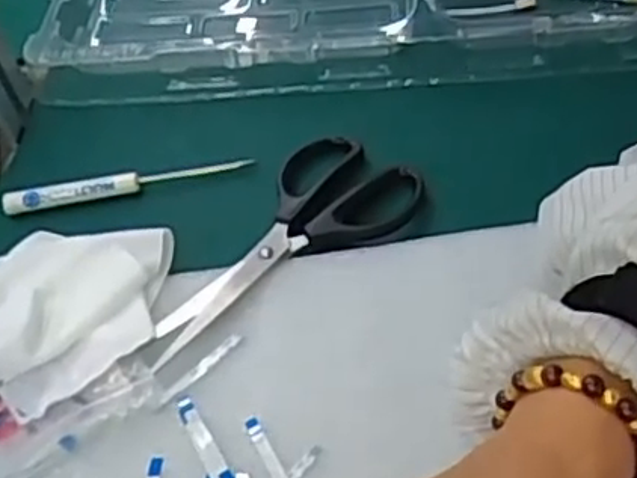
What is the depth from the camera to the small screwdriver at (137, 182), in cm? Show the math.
Edges: (1, 206), (253, 160)
True size across the view ≈ 13.9 cm
Apparent size = √((253 − 1)² + (206 − 160)²) = 256 px
Focal length ≈ 900 px
Depth = focal length × true size ÷ apparent size = 900 × 13.9 ÷ 256 = 48.9 cm
